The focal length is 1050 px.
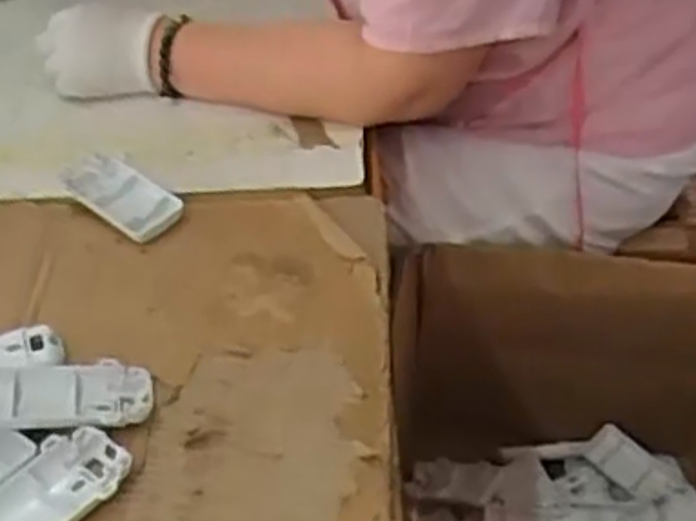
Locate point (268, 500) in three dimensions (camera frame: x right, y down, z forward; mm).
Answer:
(-42, 123, 551)

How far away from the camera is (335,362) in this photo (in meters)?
0.621

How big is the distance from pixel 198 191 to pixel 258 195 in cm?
4.2

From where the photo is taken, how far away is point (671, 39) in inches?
32.42

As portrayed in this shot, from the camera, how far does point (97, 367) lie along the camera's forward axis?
60.5 cm

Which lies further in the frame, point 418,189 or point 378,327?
point 418,189

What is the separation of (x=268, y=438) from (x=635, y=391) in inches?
19.52

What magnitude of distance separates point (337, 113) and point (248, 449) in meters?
0.291

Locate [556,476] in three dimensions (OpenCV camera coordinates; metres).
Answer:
(0.185, 0.192, 0.972)

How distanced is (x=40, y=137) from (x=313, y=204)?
232 millimetres

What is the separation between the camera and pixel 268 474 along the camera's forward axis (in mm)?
564

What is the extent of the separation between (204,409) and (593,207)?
41.8cm

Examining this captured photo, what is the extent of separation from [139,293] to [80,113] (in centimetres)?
21.2

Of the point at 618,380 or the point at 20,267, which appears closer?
the point at 20,267

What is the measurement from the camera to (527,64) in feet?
2.546

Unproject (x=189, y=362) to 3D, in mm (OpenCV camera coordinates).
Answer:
(-94, 60, 626)

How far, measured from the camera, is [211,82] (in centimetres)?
77.9

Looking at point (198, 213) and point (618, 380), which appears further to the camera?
point (618, 380)

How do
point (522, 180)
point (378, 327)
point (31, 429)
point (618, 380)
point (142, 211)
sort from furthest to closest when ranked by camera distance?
point (618, 380)
point (522, 180)
point (142, 211)
point (378, 327)
point (31, 429)

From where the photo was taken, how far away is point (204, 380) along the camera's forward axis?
0.615 m

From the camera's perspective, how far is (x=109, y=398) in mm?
601

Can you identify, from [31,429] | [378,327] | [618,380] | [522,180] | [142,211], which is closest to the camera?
[31,429]

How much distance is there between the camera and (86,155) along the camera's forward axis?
0.759 metres
